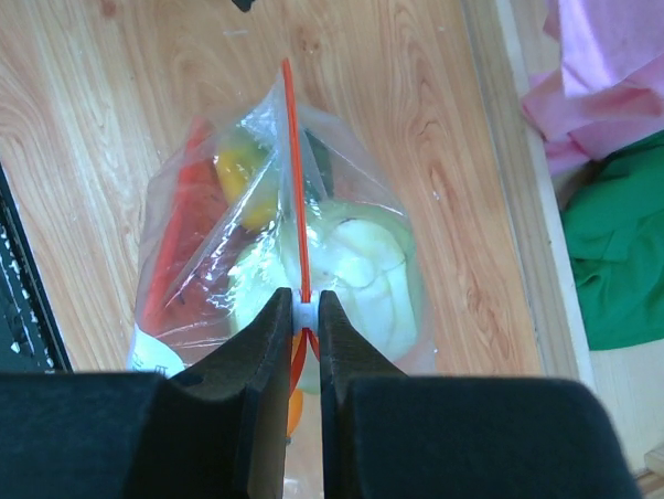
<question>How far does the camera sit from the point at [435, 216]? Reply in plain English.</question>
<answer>That's 41.7cm.</answer>
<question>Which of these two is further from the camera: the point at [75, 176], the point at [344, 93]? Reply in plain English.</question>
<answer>That's the point at [344, 93].</answer>
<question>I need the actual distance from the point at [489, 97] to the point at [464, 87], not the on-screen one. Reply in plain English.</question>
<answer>It comes to 2.6cm.</answer>
